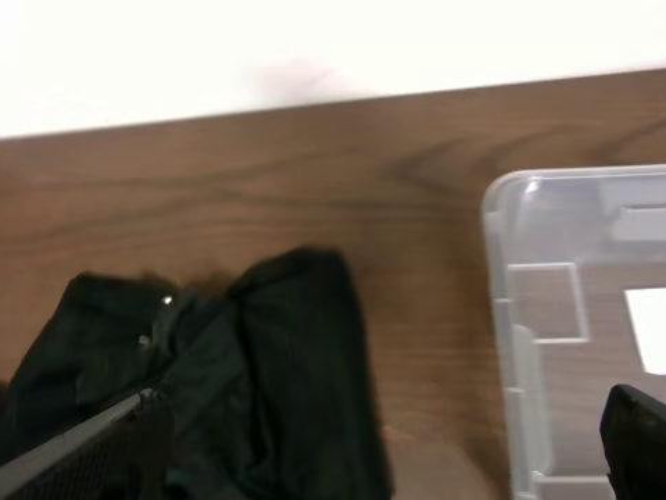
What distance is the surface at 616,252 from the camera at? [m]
0.358 metres.
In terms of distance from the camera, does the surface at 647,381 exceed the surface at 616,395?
Yes.
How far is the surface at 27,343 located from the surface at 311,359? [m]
0.299 metres.
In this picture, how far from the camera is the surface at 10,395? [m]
0.397 metres.
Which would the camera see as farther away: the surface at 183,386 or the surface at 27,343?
The surface at 27,343.
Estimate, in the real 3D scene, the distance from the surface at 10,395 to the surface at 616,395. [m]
0.457 metres.
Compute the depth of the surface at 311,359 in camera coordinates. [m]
0.352 metres.
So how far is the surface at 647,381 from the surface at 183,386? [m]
0.358 metres.
